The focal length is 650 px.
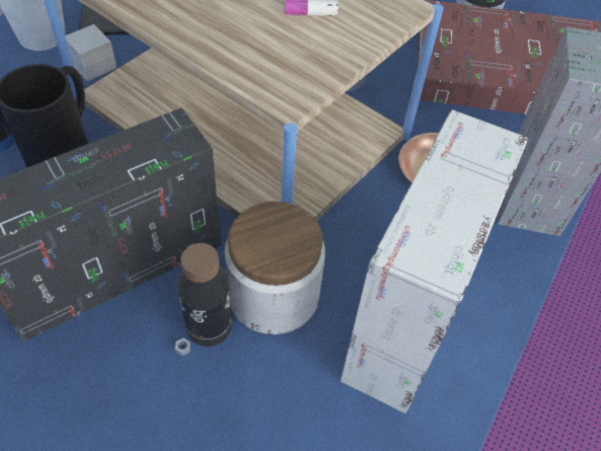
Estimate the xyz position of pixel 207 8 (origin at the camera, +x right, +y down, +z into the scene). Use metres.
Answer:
(-0.089, -0.207, 0.622)

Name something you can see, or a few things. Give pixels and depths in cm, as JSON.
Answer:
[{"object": "block", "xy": [90, 52], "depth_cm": 79.3}, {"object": "mug", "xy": [46, 123], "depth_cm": 64.7}, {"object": "box", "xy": [94, 221], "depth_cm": 54.3}]

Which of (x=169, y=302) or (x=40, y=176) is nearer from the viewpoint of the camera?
(x=40, y=176)

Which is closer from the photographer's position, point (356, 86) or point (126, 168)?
point (126, 168)

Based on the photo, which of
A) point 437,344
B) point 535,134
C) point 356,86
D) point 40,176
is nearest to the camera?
point 437,344

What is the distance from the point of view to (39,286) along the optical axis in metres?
0.562

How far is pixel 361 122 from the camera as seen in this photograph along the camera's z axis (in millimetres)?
783

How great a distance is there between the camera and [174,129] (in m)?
0.572

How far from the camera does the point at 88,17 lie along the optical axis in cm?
88.1

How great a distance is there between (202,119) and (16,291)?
0.312 meters

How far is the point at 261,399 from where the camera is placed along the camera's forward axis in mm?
586

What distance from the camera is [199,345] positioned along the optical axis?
61.4cm

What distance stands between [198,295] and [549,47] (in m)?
0.586

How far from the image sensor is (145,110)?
2.547 ft

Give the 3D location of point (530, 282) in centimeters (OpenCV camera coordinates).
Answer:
(23.6, 5.8, 67.4)

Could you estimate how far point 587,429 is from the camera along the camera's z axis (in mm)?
1286

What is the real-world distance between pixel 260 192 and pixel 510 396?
0.852 metres

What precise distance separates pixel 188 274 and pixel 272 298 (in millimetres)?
79
